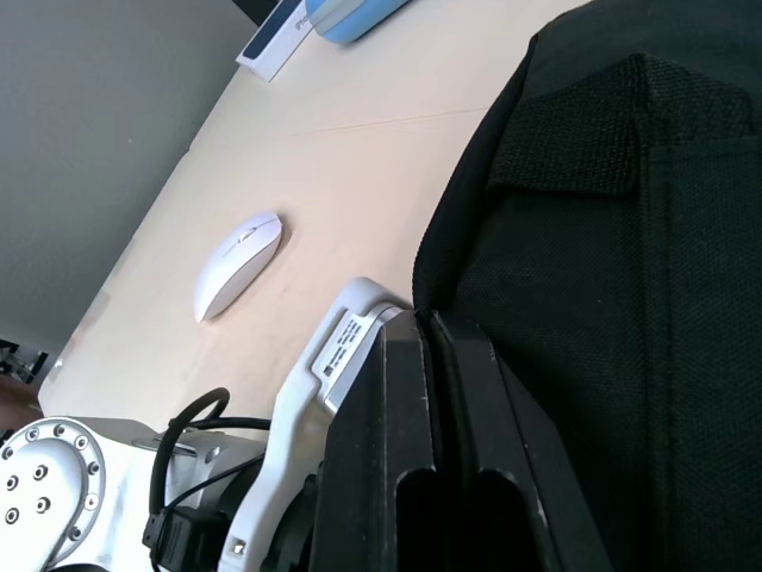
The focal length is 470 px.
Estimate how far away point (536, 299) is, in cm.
10.3
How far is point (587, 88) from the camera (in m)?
0.117
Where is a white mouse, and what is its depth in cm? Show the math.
Pixel: (239, 259)
Edges: (194, 305), (279, 220)
Apparent size = √((279 - 194)² + (305 - 220)²) = 120 px
Real size ≈ 10.0 cm
Distance = focal length × real size / apparent size = 470 × 10.0 / 120 = 39.2 cm
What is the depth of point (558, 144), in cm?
11.3
